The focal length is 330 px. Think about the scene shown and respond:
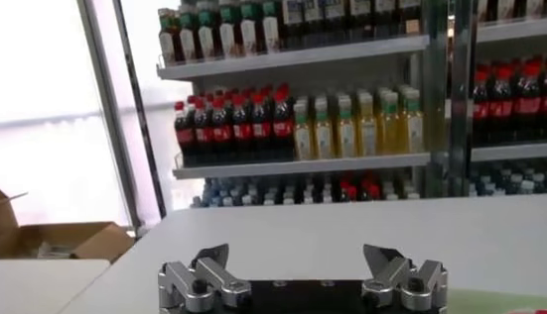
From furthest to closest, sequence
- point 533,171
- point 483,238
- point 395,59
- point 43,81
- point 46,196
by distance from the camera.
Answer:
point 46,196, point 43,81, point 395,59, point 533,171, point 483,238

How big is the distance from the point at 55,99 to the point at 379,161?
6.241 feet

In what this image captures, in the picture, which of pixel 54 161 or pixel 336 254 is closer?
pixel 336 254

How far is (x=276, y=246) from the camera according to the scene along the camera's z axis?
0.468 meters

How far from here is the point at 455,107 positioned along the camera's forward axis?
0.908 m

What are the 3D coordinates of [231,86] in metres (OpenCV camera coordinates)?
(-0.180, -0.303, 1.434)

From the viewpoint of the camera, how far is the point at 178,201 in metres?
1.873

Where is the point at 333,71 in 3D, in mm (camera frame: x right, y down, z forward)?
(244, -348, 1354)

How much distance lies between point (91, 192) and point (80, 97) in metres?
0.597

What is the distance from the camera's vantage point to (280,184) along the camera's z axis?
1.352m

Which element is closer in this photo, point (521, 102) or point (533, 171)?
point (521, 102)

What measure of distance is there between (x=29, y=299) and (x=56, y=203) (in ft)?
6.796

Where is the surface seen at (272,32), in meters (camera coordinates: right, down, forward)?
(-0.003, -0.400, 1.068)

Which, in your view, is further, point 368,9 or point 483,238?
point 368,9

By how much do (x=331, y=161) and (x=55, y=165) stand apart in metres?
1.858

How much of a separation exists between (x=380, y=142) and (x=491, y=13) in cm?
48.9

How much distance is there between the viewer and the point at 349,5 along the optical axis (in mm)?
1032

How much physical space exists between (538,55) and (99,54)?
6.647 ft

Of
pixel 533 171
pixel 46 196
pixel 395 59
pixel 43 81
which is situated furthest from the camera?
pixel 46 196

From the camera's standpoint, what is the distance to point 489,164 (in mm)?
1214

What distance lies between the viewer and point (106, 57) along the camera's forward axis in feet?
5.985

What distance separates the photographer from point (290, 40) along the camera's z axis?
107.3 cm

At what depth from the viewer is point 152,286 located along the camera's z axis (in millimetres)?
409
